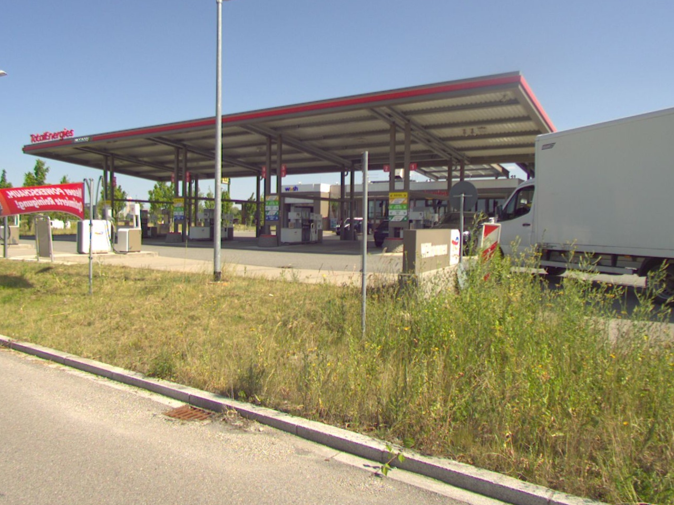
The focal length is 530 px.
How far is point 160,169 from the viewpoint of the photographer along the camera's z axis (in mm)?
37674

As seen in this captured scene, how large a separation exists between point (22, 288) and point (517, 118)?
20.2 meters

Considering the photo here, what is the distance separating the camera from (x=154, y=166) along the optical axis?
37064 millimetres

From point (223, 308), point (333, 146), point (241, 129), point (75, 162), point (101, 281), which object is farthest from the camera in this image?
point (75, 162)

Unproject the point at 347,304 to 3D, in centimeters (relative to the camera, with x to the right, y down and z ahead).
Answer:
(13, 66, 703)

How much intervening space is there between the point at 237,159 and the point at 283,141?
24.7ft

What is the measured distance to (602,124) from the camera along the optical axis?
32.9 ft

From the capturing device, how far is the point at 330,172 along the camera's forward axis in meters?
36.1

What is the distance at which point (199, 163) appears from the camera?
35.7 meters

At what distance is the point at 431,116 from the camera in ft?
76.2

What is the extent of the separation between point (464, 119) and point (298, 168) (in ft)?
52.1

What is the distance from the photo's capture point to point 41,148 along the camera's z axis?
32.7 meters

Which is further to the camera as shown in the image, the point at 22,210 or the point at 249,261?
the point at 249,261

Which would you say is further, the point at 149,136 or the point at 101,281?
the point at 149,136

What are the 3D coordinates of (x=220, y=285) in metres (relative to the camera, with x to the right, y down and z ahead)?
(-1.99, 0.55, 8.78)

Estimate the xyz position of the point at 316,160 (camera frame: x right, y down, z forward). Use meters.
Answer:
(-1.33, -5.79, 33.77)

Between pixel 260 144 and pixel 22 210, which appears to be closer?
pixel 22 210

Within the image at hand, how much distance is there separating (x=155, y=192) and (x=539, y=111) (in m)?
45.9

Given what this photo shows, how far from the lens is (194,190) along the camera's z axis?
134ft

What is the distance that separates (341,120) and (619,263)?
52.7 ft

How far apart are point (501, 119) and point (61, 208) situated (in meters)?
18.9

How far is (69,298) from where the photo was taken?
9.02 m

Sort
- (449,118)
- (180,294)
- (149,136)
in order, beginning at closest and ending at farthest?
(180,294) < (449,118) < (149,136)
